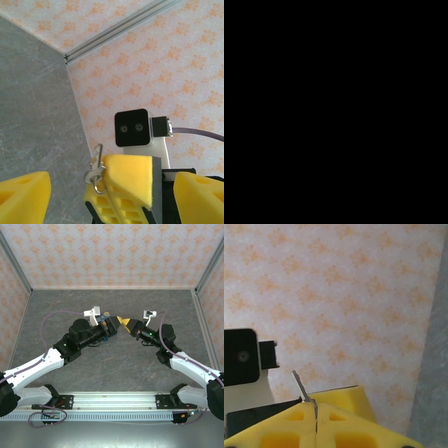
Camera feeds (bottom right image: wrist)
**how far away is pixel [263, 239] from the camera in this shot
Answer in a sentence.**
The camera sees pixel [263, 239] at a depth of 737 mm.

**how far away is pixel [361, 224] from the camera in this shot
Answer in a sentence.**
The camera sees pixel [361, 224] at a depth of 767 mm.

**how far away is pixel [235, 333] from the camera in this shot
Answer in a sentence.**
The camera sees pixel [235, 333] at a depth of 192 mm.

